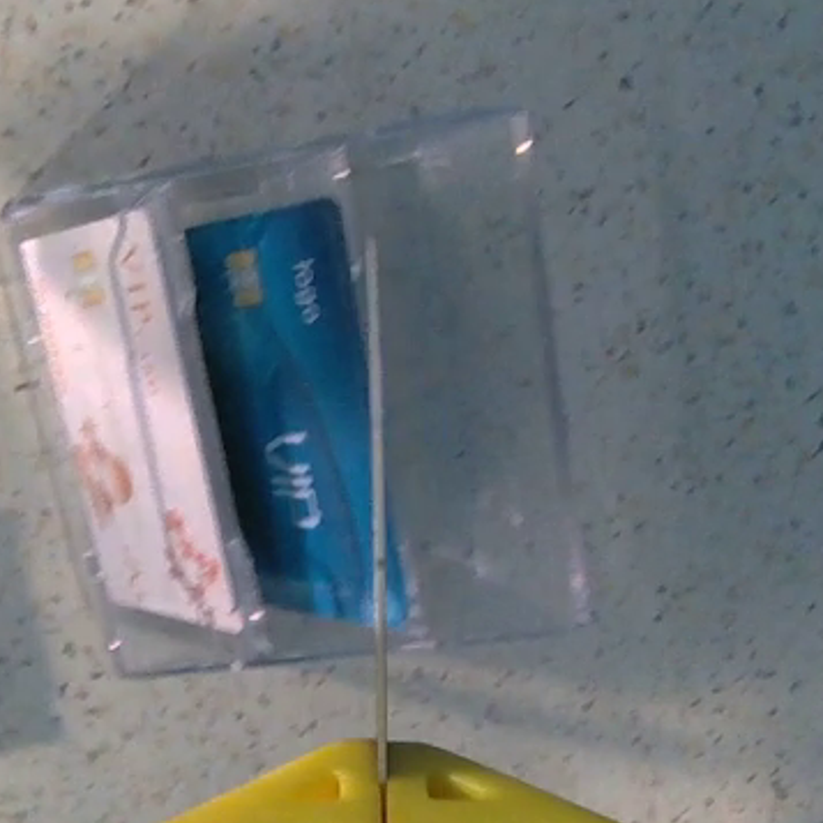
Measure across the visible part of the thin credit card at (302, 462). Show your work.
Physical size: about 8.6 cm
Edge pixels: (260, 213), (329, 615)
Apparent size = sqrt((329 - 260)^2 + (615 - 213)^2) = 408 px
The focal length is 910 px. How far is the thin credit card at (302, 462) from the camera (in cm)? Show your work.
Depth = focal length * physical size / apparent size = 910 * 8.6 / 408 = 19.2 cm
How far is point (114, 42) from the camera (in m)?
0.21
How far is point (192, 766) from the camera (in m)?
0.25
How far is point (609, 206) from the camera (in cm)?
22.5
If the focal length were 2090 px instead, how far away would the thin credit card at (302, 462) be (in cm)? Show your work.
Depth = focal length * physical size / apparent size = 2090 * 8.6 / 408 = 44.1 cm
